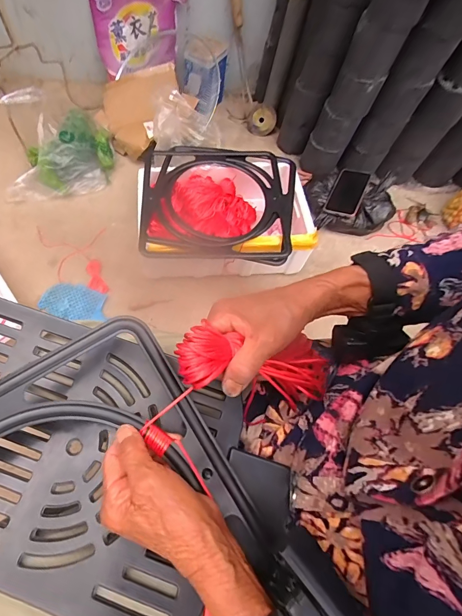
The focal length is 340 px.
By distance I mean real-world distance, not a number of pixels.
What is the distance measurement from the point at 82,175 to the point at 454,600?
1.038m

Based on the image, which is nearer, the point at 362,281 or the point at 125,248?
the point at 362,281

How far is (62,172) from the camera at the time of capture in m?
0.892

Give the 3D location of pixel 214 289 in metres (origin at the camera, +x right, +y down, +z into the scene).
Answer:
(-0.057, -0.048, 0.848)

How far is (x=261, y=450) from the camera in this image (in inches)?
14.38

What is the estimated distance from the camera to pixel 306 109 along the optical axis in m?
0.968

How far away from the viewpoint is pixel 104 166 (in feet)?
3.141

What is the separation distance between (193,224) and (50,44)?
0.906m

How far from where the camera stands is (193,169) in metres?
0.862

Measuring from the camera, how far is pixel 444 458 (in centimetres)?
23.5

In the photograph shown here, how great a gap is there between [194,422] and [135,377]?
0.087 metres

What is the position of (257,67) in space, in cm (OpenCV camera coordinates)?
(7.1, -87.2, 124.0)

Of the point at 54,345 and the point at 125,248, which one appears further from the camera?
the point at 125,248

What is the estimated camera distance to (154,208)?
777mm

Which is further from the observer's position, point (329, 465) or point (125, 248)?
point (125, 248)

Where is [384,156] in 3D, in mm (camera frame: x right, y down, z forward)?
(389, -416, 1010)

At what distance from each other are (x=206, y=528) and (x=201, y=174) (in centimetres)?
80.3

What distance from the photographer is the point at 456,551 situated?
0.650ft

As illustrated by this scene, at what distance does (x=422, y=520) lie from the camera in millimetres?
222

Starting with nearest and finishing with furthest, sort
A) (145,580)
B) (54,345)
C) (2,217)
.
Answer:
1. (145,580)
2. (54,345)
3. (2,217)

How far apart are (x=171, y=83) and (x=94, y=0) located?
0.327 metres

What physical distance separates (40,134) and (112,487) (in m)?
0.982

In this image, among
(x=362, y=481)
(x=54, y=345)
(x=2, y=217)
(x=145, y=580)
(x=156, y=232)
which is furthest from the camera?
(x=2, y=217)
